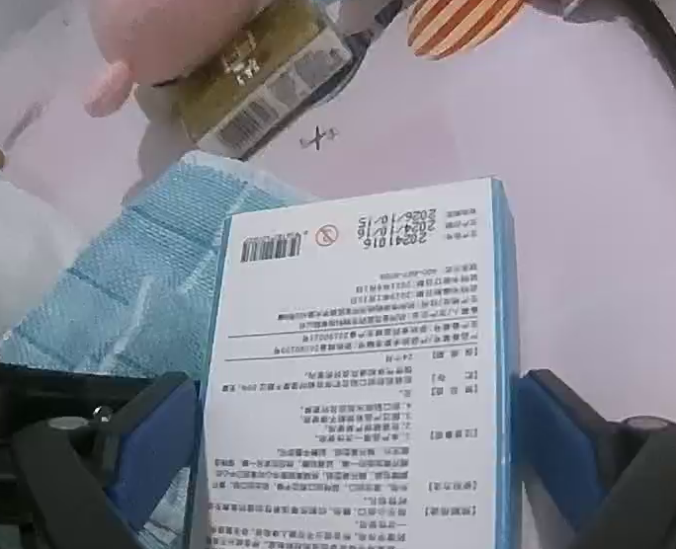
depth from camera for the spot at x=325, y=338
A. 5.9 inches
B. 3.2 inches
A. 5.9 inches
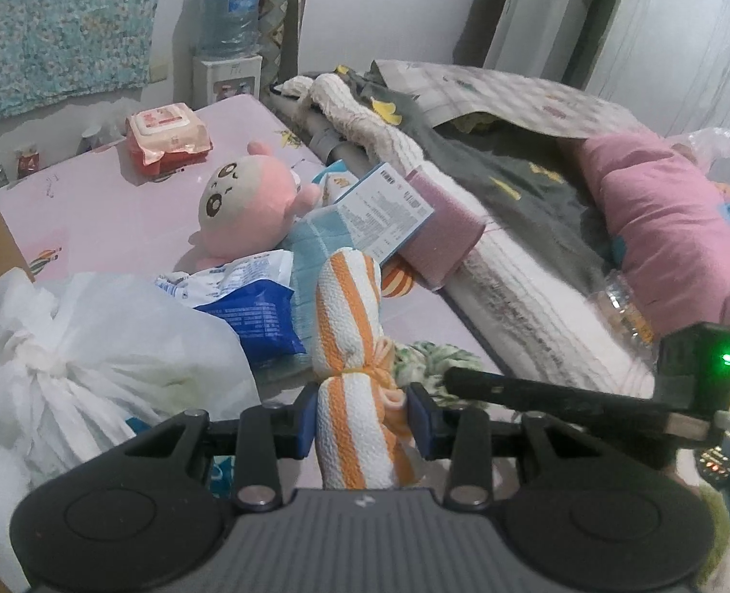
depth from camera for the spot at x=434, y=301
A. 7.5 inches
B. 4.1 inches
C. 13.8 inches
C. 13.8 inches
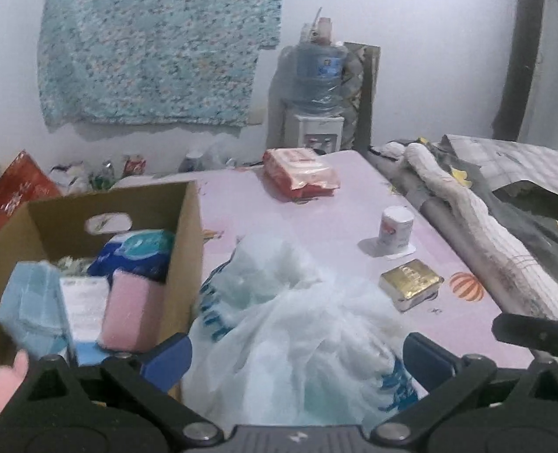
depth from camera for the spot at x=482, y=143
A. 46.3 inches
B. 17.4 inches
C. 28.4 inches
C. 28.4 inches
